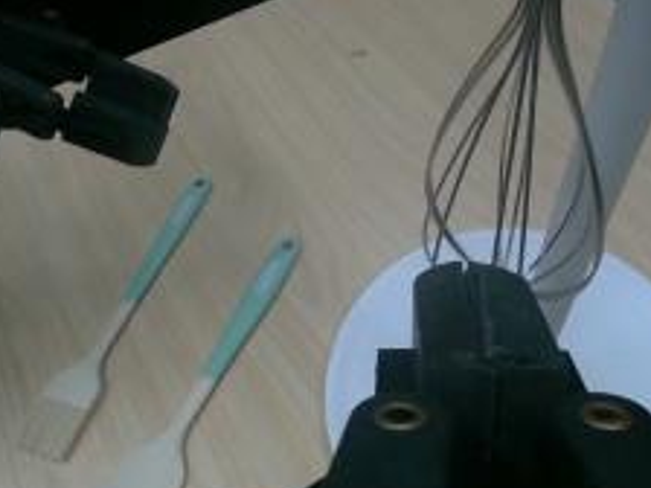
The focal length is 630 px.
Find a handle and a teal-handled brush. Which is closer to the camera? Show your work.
Handle: at (184, 210), depth ≈ 42.0 cm
Teal-handled brush: at (74, 390), depth ≈ 35.1 cm
Depths: 35.1 < 42.0
Closer: teal-handled brush
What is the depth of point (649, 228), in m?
0.408
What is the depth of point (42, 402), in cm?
34.9
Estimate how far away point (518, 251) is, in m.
0.388
